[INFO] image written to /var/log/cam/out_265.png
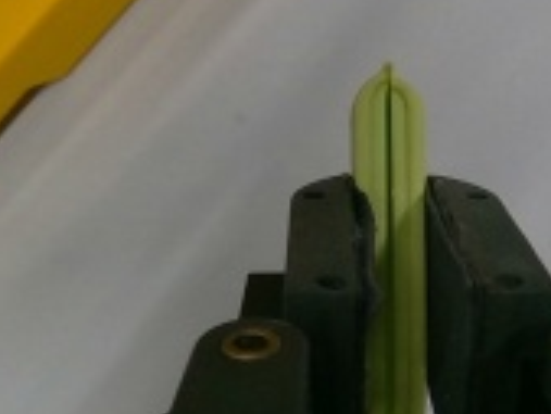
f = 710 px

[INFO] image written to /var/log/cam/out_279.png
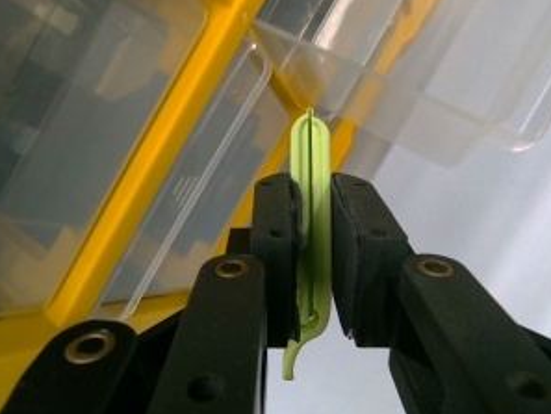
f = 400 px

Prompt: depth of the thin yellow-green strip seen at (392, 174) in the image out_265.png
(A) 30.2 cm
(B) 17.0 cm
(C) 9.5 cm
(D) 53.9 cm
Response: C

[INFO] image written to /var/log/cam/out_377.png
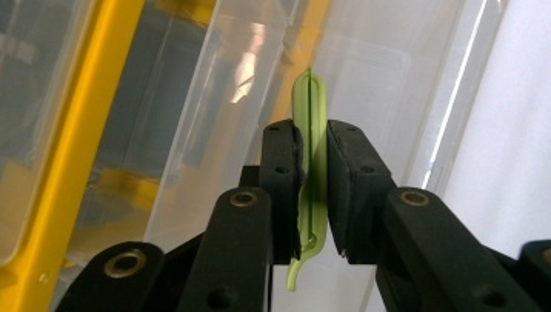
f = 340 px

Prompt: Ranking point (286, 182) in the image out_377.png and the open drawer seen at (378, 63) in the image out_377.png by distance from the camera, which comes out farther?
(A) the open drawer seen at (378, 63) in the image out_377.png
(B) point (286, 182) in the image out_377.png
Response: A

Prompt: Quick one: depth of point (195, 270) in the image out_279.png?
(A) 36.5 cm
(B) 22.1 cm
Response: B

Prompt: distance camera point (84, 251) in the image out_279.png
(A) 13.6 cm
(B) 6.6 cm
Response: A

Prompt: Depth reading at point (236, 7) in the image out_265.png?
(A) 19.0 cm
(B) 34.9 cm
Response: A

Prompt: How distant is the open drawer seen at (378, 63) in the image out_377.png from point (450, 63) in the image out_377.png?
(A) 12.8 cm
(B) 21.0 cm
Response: B

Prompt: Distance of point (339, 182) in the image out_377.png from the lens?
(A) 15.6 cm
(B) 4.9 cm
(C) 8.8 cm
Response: C

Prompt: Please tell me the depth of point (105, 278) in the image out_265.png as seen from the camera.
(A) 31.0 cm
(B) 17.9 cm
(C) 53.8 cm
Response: B

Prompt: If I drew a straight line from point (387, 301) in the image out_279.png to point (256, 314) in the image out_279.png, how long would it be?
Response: 3.1 cm

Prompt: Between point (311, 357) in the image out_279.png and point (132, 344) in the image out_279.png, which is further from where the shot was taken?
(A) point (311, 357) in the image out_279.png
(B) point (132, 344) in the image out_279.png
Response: A

